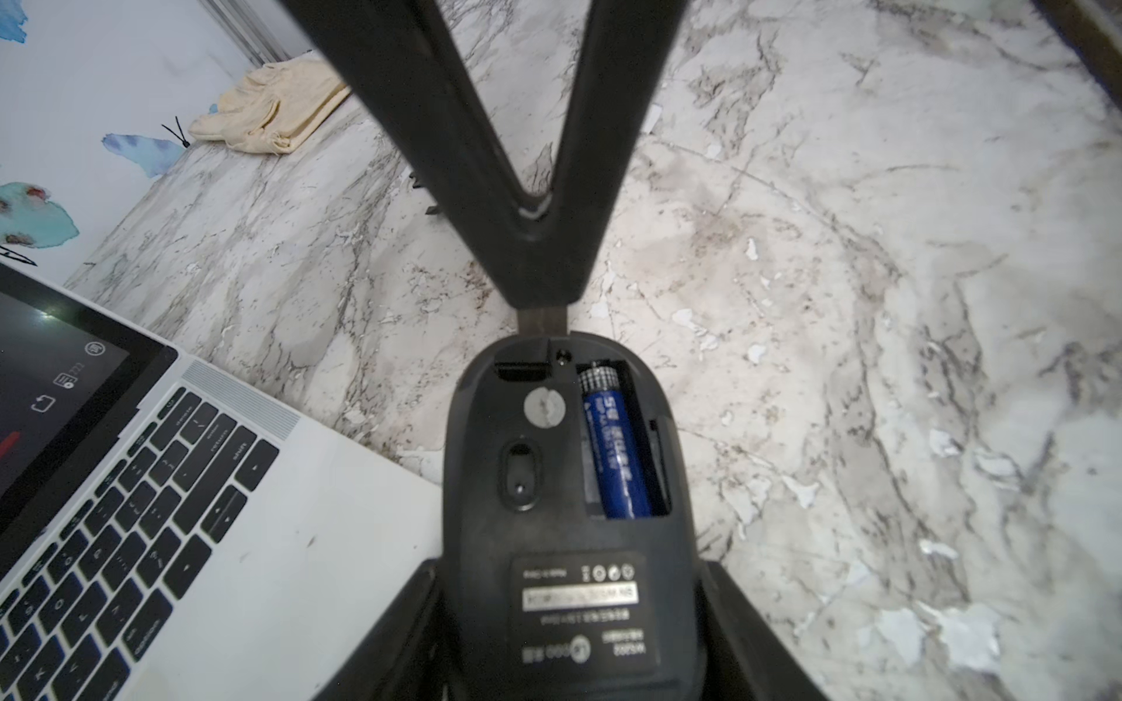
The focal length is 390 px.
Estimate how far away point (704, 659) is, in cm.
6.9
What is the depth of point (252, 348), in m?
0.214
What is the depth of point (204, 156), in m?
0.416
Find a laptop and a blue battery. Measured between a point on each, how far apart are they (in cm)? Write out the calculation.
Laptop: pixel (216, 541), depth: about 14.6 cm
Blue battery: pixel (625, 500), depth: about 8.1 cm
Offset across the image: about 14.7 cm
Depth offset = 14.6 - 8.1 = 6.5 cm
Distance = sqrt(offset across the image^2 + depth offset^2) = sqrt(14.7^2 + 6.5^2) = 16.1 cm
